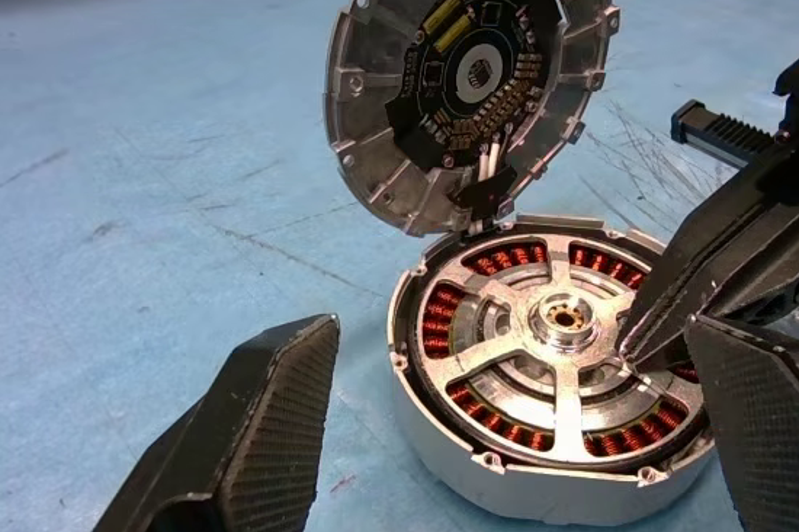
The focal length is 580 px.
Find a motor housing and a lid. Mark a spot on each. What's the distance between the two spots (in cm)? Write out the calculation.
Motor housing: pixel (487, 474), depth: about 12.3 cm
Lid: pixel (467, 73), depth: about 14.2 cm
Gap across the image: about 9.3 cm
Depth gap = 14.2 - 12.3 = 1.9 cm
Distance = sqrt(gap across the image^2 + depth gap^2) = sqrt(9.3^2 + 1.9^2) = 9.5 cm
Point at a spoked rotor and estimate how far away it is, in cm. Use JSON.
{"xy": [561, 383], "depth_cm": 13.6}
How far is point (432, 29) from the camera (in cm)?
12.7
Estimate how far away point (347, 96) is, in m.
0.12
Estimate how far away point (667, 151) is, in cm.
28.0
